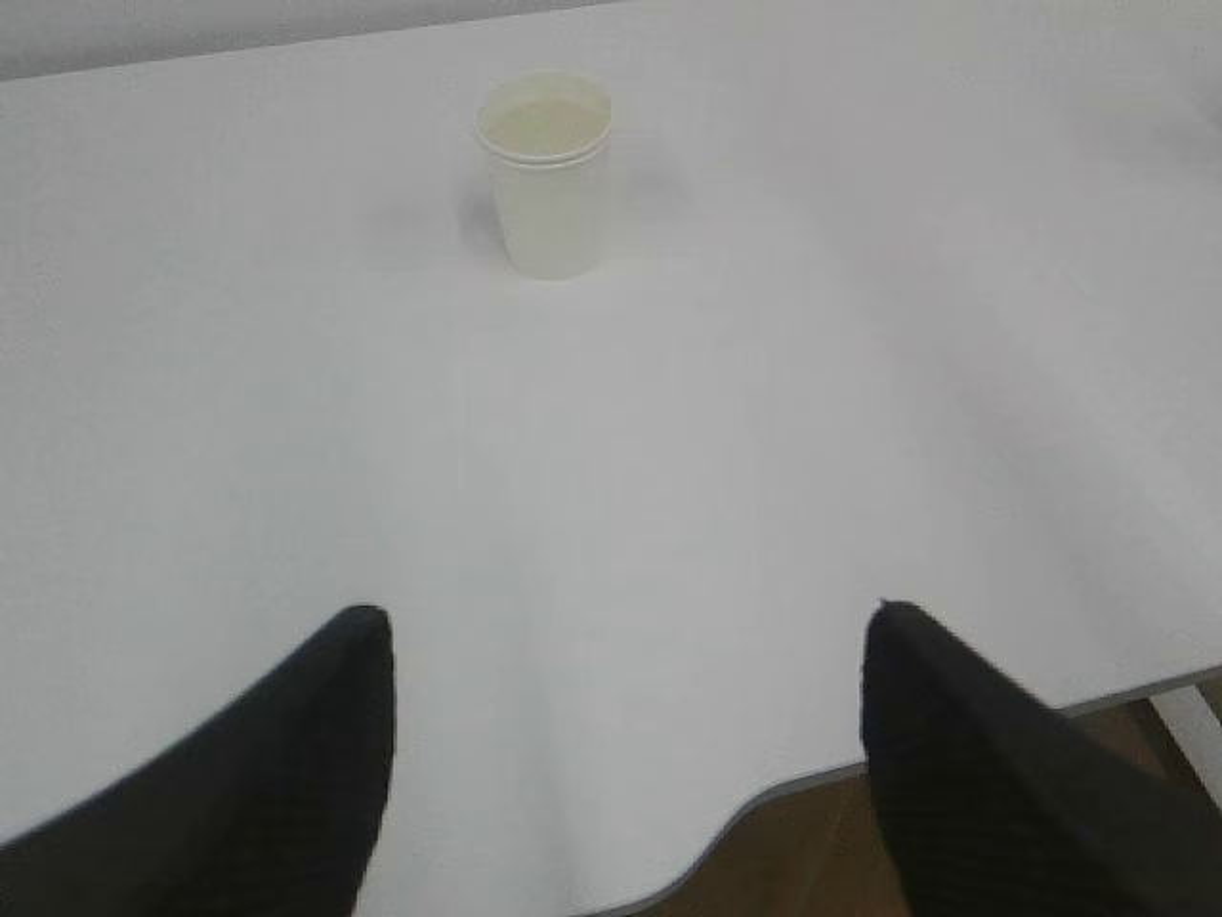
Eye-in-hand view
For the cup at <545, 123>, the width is 52 millimeters.
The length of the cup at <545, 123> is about 96 millimeters.
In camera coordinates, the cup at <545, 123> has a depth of 460 millimeters.
